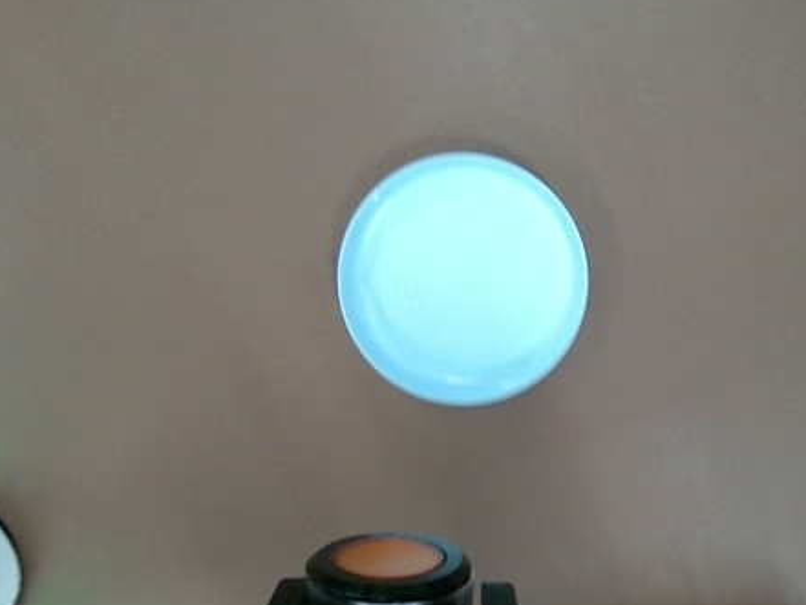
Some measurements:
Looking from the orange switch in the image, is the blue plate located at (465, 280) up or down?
up

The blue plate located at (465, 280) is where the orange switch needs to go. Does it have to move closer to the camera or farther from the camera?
farther

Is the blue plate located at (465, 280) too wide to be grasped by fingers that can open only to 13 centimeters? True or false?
true

